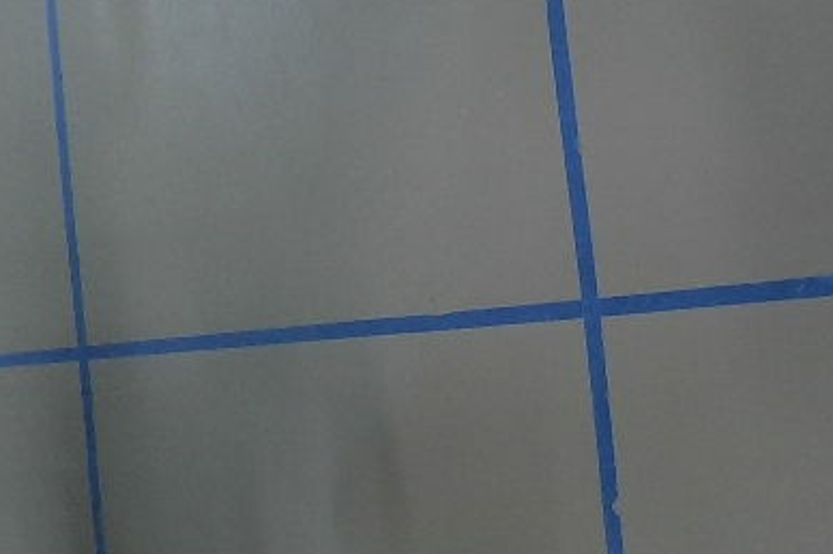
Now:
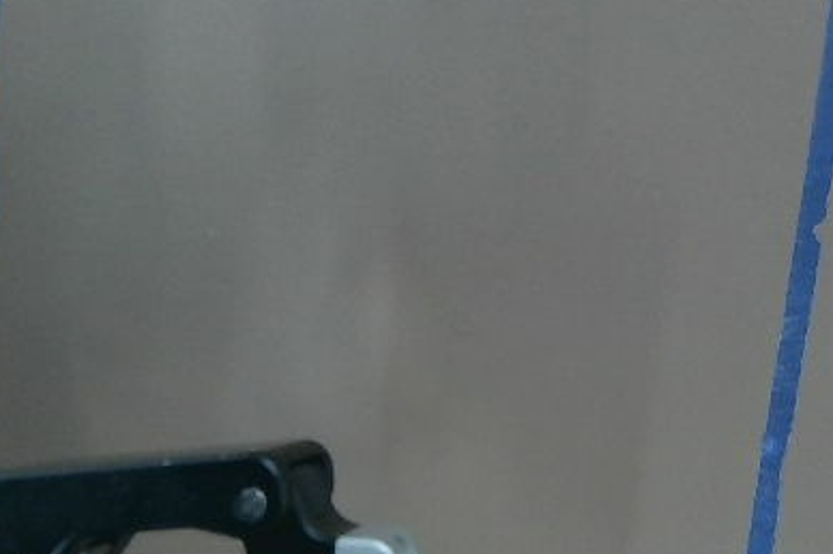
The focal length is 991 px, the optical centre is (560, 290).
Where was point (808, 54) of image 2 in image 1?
[582, 387]
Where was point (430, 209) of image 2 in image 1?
[376, 522]
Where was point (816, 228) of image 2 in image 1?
[614, 505]
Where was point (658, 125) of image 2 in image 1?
[502, 447]
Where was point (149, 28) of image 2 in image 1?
[184, 419]
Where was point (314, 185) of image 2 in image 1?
[303, 514]
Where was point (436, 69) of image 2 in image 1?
[361, 425]
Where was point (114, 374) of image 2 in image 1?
out of view
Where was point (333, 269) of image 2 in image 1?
out of view
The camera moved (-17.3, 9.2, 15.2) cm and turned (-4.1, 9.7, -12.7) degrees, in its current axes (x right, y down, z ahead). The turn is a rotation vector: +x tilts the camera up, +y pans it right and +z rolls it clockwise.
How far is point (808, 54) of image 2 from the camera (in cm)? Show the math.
In image 1: (582, 387)
Lens distortion: small
With the camera's turn undone = (582, 387) rotated by (4.1, -9.7, 12.7) degrees = (400, 301)
Parallax in x = 400 - 808 = -408 px
Pixels from centre = 400 - 560 = -160 px
Depth = (focal length · move right - pixels from centre · move ahead) / parallax = (991 · (-17.3) - (-160) · 15.2) / (-408) = (-17144.3 - (-2432)) / (-408) = -14712.3 / (-408) = 36.1 cm
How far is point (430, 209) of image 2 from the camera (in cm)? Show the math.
In image 1: (376, 522)
Lens distortion: small
With the camera's turn undone = (376, 522) rotated by (4.1, -9.7, 12.7) degrees = (158, 392)
Parallax in x = 158 - 430 = -272 px
Pixels from centre = 158 - 560 = -402 px
Depth = (focal length · move right - pixels from centre · move ahead) / parallax = (991 · (-17.3) - (-402) · 15.2) / (-272) = (-17144.3 - (-6110.4)) / (-272) = -11033.9 / (-272) = 40.6 cm
